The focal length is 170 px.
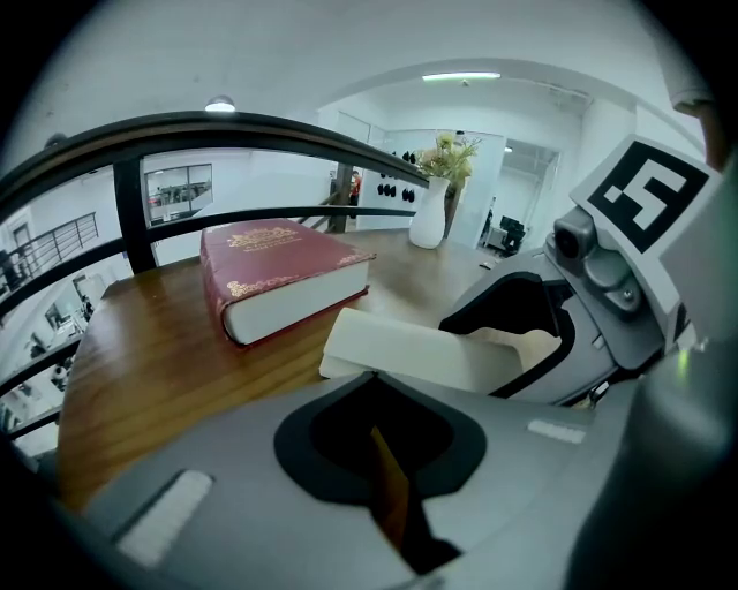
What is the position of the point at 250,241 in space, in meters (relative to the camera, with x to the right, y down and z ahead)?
(-0.172, -0.070, 0.212)

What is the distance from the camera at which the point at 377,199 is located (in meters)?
3.75

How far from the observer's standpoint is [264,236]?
0.23m

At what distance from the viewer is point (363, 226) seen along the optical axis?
11.948 feet

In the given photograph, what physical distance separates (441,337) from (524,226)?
6.56m

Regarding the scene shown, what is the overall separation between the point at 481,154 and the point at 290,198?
3410 mm

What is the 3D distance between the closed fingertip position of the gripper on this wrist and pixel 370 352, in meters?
0.02

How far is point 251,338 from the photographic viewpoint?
0.13m

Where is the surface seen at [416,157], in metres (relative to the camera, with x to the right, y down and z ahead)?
(0.123, -0.375, 0.410)

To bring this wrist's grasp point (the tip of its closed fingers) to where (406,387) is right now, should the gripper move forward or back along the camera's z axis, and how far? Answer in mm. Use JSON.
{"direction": "back", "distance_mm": 26}

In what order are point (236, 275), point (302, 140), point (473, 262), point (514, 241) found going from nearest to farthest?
1. point (236, 275)
2. point (302, 140)
3. point (473, 262)
4. point (514, 241)

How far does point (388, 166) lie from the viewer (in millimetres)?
588

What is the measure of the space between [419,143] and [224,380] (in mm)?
4319

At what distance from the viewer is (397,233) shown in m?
0.60

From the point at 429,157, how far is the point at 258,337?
20.67 inches

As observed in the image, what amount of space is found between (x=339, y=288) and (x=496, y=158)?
13.089 feet

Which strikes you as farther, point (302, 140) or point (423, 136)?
point (423, 136)

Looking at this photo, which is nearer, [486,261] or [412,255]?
[412,255]

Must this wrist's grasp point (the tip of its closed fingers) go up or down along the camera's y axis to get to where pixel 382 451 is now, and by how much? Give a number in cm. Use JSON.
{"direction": "down", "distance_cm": 4.8}

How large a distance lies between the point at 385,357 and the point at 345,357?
30 mm

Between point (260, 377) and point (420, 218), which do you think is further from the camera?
point (420, 218)

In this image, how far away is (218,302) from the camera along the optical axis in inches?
3.99

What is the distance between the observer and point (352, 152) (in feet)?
1.48

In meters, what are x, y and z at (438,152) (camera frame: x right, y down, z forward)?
(0.168, -0.354, 0.361)

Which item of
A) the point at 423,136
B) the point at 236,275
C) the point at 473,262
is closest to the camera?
the point at 236,275

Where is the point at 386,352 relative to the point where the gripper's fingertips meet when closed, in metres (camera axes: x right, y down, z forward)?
(0.003, -0.007, 0.018)

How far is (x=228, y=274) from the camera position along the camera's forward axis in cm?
13.0
